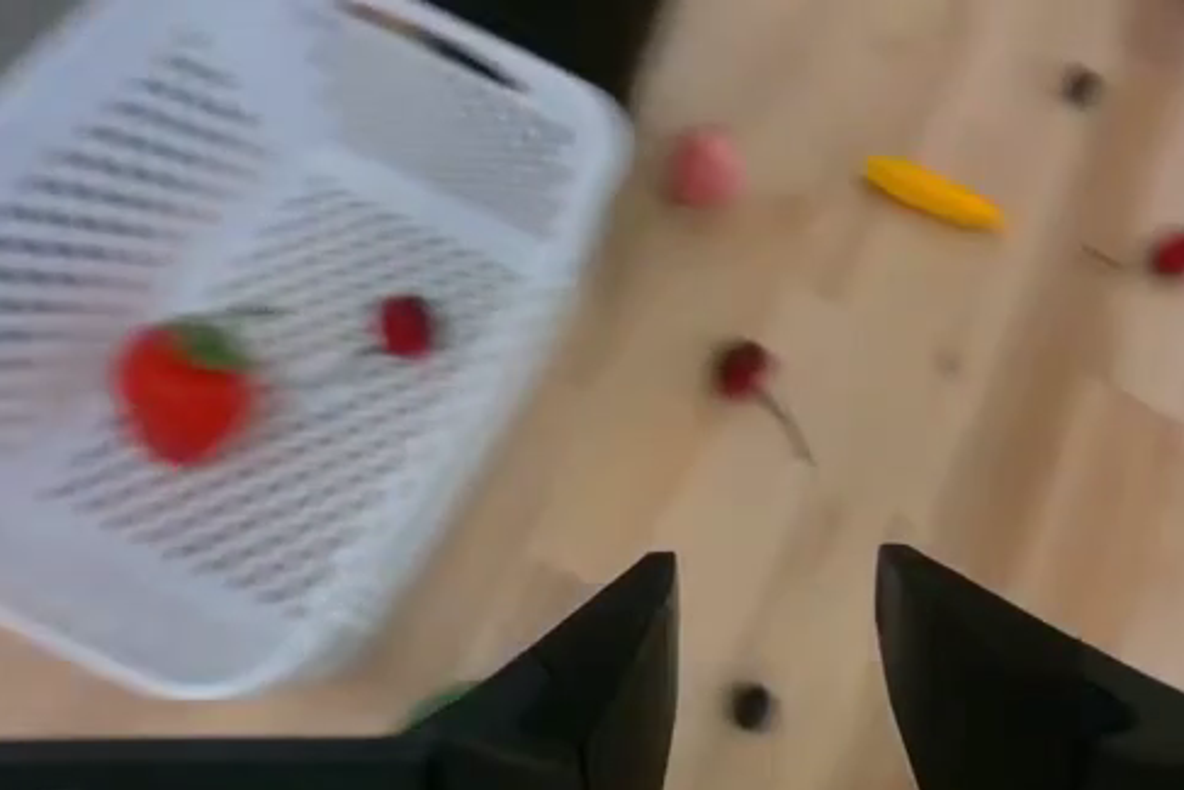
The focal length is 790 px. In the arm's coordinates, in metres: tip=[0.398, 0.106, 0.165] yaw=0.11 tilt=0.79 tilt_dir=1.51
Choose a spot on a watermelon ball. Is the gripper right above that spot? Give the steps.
Watermelon ball: pixel (706, 178)
Spot straight below the gripper: (649, 709)
Offset right in the picture: about 0.015 m
Offset up in the picture: about 0.202 m
Picture right, in the arm's axes = (cos(yaw), sin(yaw)) = (cos(0.11), sin(0.11)) = (0.994, 0.110)
Picture up, in the arm's axes = (-sin(yaw), cos(yaw)) = (-0.110, 0.994)
Move = offset right * picture right + offset up * picture up = 0.015 * (0.994, 0.110) + 0.202 * (-0.110, 0.994) = (-0.007, 0.202) m
Target = tip + move = (0.398, 0.106) + (-0.007, 0.202) = (0.391, 0.308) m
Length of the move = sqrt((-0.007)^2 + 0.202^2) = 0.202 m
Lined up (within 0.02 m)? 0.202 >= 0.02, so no
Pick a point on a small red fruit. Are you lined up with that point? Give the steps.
Small red fruit: pixel (183, 368)
Spot straight below the gripper: (649, 709)
Offset right in the picture: about -0.150 m
Offset up in the picture: about 0.093 m
Picture right, in the arm's axes = (cos(yaw), sin(yaw)) = (cos(0.11), sin(0.11)) = (0.994, 0.110)
Picture up, in the arm's axes = (-sin(yaw), cos(yaw)) = (-0.110, 0.994)
Move = offset right * picture right + offset up * picture up = -0.150 * (0.994, 0.110) + 0.093 * (-0.110, 0.994) = (-0.159, 0.076) m
Target = tip + move = (0.398, 0.106) + (-0.159, 0.076) = (0.239, 0.182) m
Length of the move = sqrt((-0.159)^2 + 0.076^2) = 0.176 m
Lined up (within 0.02 m)? 0.176 >= 0.02, so no
